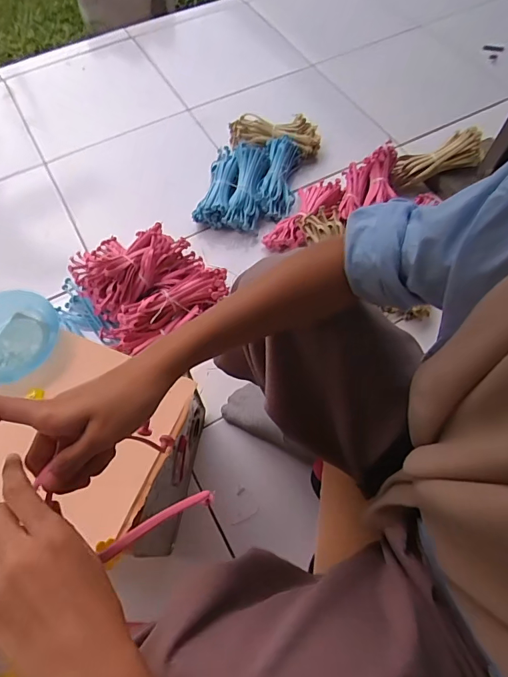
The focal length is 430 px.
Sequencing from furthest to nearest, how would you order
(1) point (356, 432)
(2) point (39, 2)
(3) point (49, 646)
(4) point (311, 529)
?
(2) point (39, 2), (4) point (311, 529), (1) point (356, 432), (3) point (49, 646)

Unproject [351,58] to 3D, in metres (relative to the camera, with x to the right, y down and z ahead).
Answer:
(0.254, -0.730, 1.115)

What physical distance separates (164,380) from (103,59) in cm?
125.8

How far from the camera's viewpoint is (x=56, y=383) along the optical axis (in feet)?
1.746

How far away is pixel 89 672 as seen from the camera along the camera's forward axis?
0.734ft

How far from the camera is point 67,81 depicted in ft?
3.925

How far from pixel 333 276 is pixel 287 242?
0.515 m

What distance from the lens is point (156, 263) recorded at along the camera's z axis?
80.5 cm

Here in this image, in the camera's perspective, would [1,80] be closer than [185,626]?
No

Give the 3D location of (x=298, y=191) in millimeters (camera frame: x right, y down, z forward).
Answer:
(99, -328, 954)

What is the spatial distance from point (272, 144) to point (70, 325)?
587 millimetres

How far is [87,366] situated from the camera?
0.547m

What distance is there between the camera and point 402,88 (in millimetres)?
1206

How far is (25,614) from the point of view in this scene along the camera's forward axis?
0.234 m

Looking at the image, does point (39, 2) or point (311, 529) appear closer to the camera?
point (311, 529)

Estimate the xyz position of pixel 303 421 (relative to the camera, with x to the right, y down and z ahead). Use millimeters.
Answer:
(54, 90, 466)

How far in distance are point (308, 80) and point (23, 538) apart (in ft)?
4.044

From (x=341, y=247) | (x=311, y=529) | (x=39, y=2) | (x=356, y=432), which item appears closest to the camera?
(x=341, y=247)

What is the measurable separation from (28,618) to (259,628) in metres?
0.178

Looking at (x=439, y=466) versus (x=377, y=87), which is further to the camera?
(x=377, y=87)

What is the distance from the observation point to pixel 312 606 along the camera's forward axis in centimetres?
37.1

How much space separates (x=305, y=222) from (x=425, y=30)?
676 mm

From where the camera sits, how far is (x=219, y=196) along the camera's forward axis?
2.914 feet
